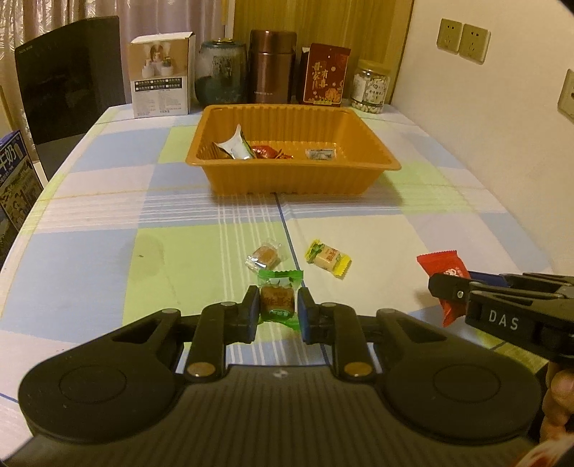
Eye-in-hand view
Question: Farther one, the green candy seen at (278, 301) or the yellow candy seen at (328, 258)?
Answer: yellow candy

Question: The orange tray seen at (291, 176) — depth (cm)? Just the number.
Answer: 32.9

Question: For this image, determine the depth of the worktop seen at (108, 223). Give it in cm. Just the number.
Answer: 28.7

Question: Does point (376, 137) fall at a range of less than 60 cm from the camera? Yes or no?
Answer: Yes.

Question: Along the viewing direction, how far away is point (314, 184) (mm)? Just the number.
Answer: 347

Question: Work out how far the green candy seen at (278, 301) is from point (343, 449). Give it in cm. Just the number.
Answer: 10.8

